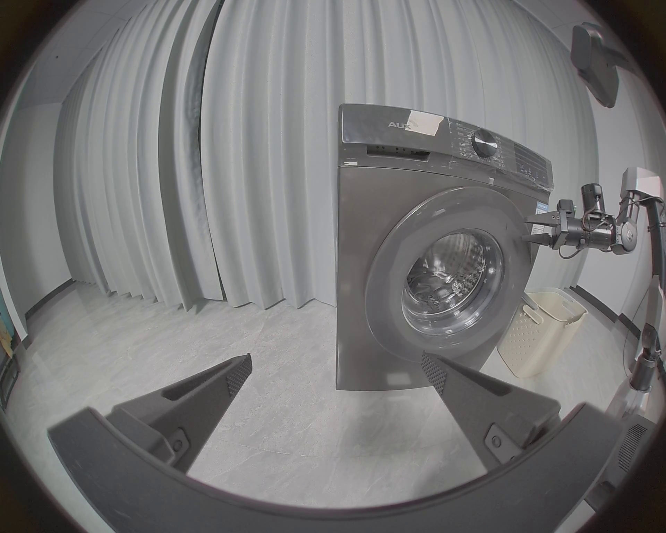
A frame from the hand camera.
Locate a pleated white curtain with one point.
(229, 174)
